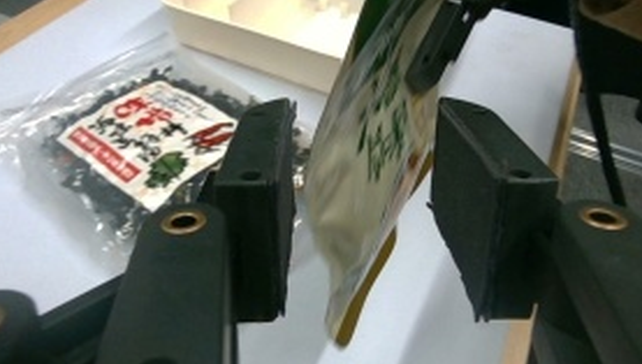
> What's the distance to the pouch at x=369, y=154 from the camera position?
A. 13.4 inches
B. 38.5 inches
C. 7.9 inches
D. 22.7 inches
C
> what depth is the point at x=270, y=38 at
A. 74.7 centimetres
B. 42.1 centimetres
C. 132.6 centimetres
B
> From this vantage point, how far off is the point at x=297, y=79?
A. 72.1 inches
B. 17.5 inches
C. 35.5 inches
B
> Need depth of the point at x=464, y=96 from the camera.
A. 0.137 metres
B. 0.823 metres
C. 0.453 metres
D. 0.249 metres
C
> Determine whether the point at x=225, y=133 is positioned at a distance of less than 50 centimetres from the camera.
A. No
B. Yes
B
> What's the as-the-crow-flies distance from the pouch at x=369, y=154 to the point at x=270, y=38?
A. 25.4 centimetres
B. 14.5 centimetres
A
